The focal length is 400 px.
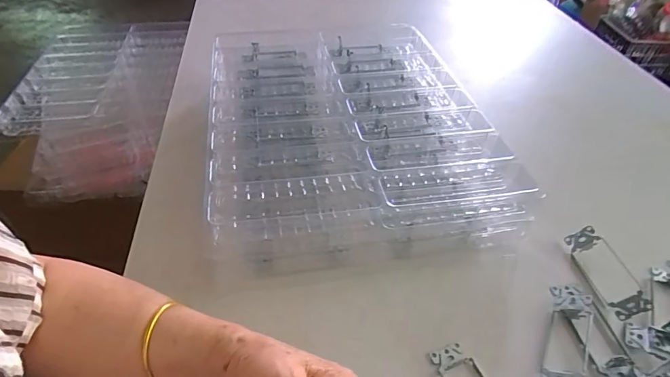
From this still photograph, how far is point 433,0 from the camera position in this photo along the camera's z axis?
3.331 ft

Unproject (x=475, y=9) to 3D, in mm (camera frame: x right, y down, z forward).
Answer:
(322, -413, 921)

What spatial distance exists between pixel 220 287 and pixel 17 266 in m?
0.18

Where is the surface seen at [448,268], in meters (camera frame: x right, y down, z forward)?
(0.124, 0.088, 0.436)

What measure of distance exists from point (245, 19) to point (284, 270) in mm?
807

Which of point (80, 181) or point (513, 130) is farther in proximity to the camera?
point (80, 181)

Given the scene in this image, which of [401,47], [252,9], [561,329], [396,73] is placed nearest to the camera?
[561,329]

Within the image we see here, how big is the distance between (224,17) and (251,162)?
71.5cm

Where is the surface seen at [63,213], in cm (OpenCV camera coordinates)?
(-56.8, 5.2, 83.7)

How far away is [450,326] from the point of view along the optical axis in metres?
0.39

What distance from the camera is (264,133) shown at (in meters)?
0.51

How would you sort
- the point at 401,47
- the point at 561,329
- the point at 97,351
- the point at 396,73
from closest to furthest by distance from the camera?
the point at 97,351 < the point at 561,329 < the point at 396,73 < the point at 401,47

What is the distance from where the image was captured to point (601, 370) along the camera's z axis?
364mm

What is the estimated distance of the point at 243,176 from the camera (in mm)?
444

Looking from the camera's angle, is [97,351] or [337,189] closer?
[97,351]

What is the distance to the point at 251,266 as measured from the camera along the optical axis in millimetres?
413

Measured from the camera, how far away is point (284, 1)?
99.0 centimetres

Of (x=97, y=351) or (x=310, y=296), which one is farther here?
(x=310, y=296)

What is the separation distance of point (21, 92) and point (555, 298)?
970 mm

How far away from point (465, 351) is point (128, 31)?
1017mm

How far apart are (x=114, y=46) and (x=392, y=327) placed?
968mm

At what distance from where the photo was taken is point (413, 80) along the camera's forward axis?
59.8 cm

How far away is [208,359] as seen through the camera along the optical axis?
0.978 ft
